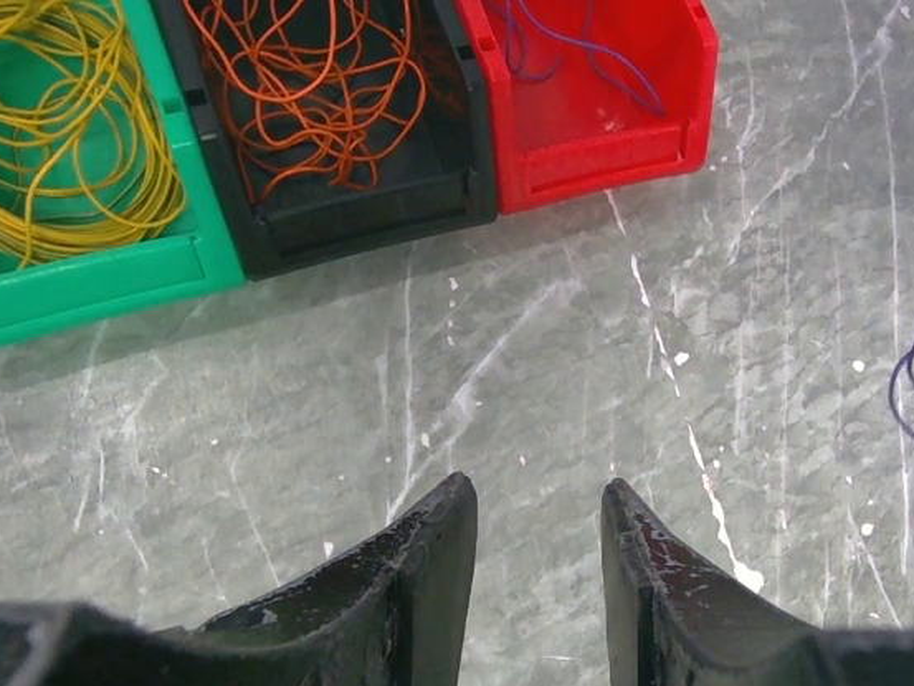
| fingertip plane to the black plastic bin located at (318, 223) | 18.0 cm |
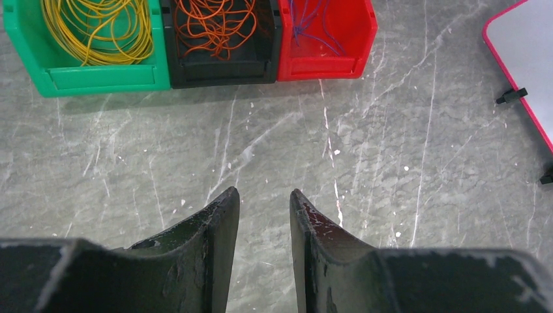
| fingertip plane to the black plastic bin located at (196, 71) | 18.2 cm |
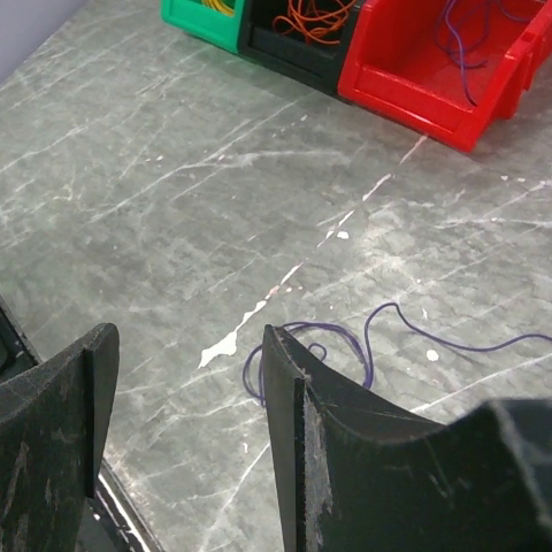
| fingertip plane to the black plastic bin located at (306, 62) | 34.5 cm |
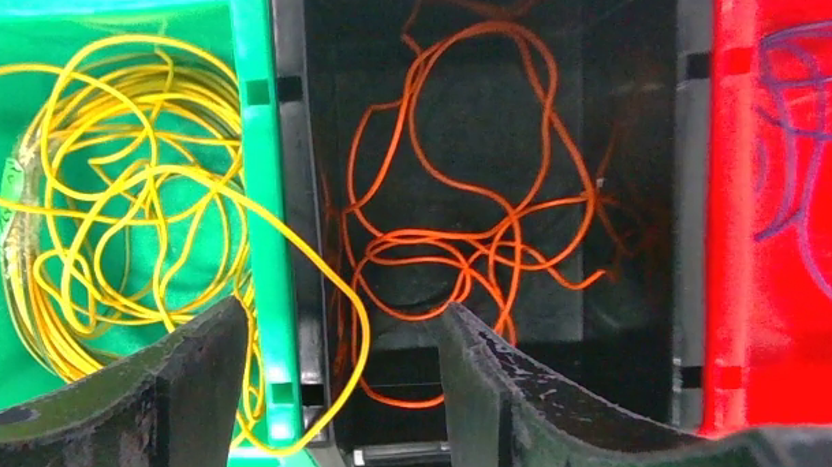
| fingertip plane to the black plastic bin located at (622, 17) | 9.5 cm |
